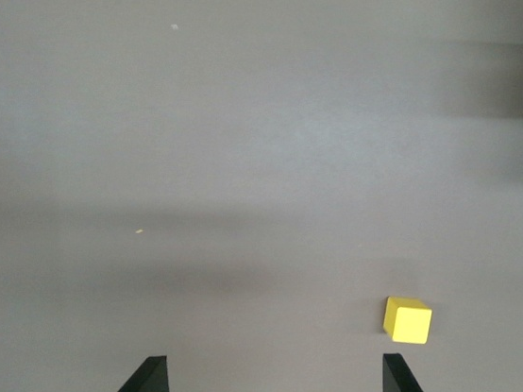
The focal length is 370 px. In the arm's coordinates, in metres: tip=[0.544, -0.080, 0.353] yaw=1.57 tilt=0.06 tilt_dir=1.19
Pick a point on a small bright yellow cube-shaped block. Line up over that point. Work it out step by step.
Small bright yellow cube-shaped block: pixel (407, 320)
Going straight down, the gripper lands at: (275, 235)
Offset right in the image: about 0.181 m
Offset up in the image: about -0.118 m
Image right, in the arm's axes = (cos(yaw), sin(yaw)) = (cos(1.57), sin(1.57)) = (0.001, 1.000)
Image up, in the arm's axes = (-sin(yaw), cos(yaw)) = (-1.000, 0.001)
Move = offset right * image right + offset up * image up = 0.181 * (0.001, 1.000) + (-0.118) * (-1.000, 0.001) = (0.118, 0.181) m
Target = tip + move = (0.544, -0.080) + (0.118, 0.181) = (0.662, 0.101) m
Distance to move = sqrt(0.118^2 + 0.181^2) = 0.216 m
Lined up before the move (within 0.02 m)? 0.216 >= 0.02, so no
